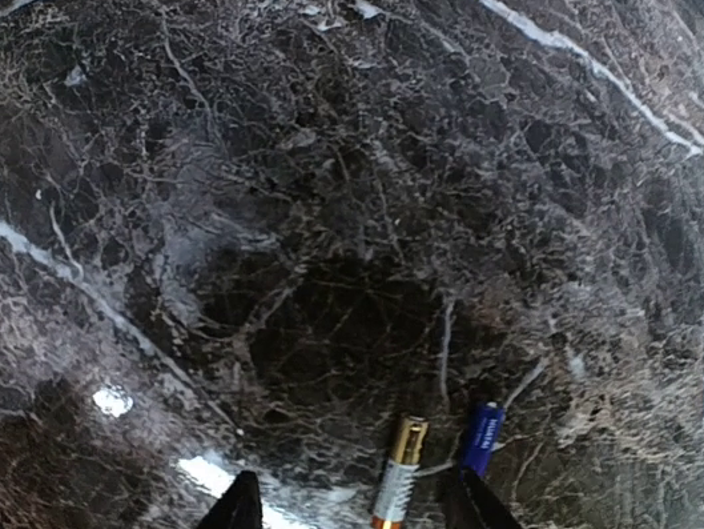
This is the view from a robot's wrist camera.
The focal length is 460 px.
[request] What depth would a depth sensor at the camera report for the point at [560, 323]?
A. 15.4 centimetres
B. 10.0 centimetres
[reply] A. 15.4 centimetres
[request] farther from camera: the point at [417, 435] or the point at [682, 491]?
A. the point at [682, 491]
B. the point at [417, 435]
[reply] A. the point at [682, 491]
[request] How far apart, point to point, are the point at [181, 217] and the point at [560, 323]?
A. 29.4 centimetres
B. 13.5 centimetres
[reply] B. 13.5 centimetres
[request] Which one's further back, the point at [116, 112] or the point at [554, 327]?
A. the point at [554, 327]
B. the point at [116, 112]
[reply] A. the point at [554, 327]
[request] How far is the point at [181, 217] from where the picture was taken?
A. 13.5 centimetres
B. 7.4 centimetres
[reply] A. 13.5 centimetres
